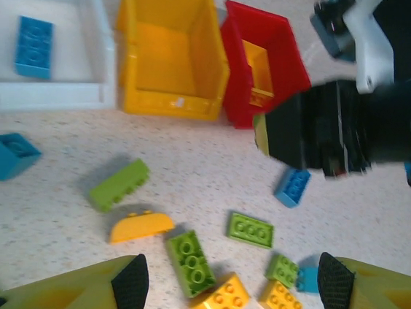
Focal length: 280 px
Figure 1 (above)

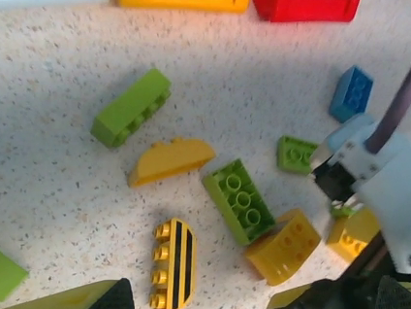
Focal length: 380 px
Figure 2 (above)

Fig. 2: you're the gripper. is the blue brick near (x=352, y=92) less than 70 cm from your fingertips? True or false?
True
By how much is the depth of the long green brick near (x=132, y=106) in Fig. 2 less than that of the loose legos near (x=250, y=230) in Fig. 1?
9.6 cm
